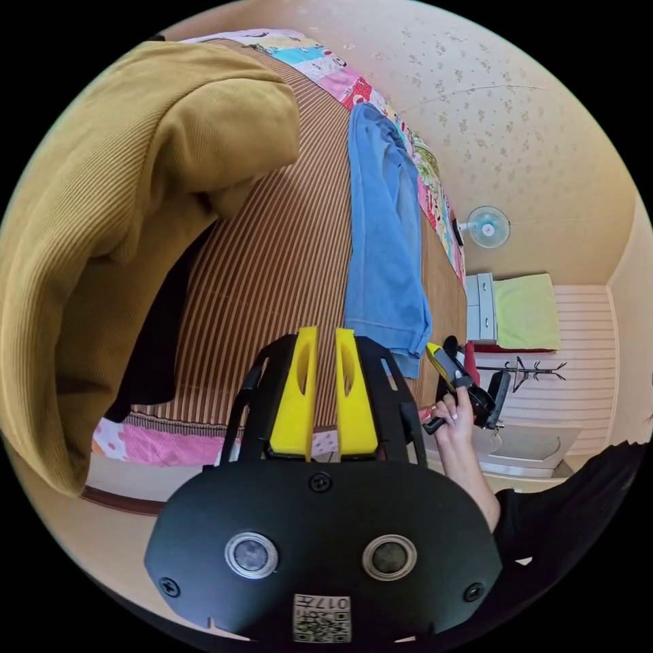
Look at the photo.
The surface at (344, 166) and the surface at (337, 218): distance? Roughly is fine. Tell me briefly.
Roughly 16 cm.
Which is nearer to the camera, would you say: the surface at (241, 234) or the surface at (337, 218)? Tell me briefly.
Looks like the surface at (241, 234).
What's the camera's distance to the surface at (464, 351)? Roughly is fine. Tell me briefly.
79 cm.
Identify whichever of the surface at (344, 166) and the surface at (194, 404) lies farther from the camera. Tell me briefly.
The surface at (344, 166) lies farther out.
